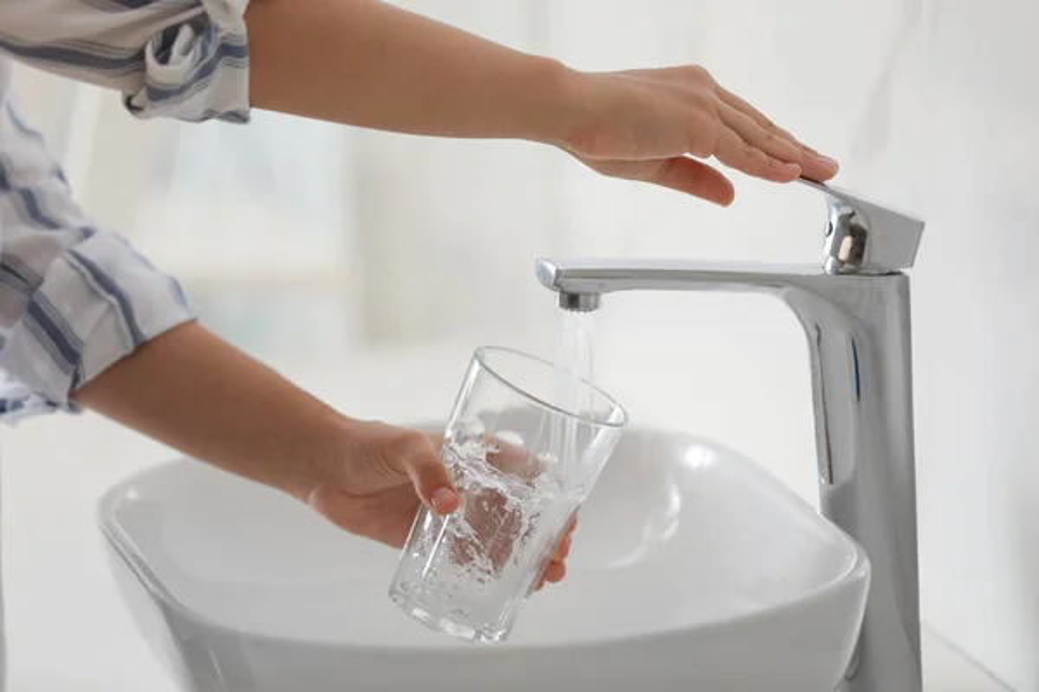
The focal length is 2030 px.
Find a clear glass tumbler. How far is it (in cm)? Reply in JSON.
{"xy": [504, 493], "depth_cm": 101.2}
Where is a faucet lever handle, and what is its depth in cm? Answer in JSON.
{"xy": [866, 234], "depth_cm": 102.0}
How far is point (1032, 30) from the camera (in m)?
1.045
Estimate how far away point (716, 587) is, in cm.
114.3
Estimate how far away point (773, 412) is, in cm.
137.0
